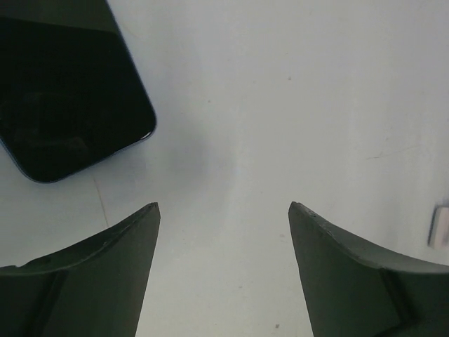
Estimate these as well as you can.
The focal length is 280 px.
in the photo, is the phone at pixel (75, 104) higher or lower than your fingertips In the photo, the phone at pixel (75, 104) appears higher than the fingertips.
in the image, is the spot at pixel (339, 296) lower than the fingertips Yes.
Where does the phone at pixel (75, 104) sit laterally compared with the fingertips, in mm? 75 millimeters to the left, more or less.
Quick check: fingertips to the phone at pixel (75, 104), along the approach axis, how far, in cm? Looks like 3.2 centimeters.
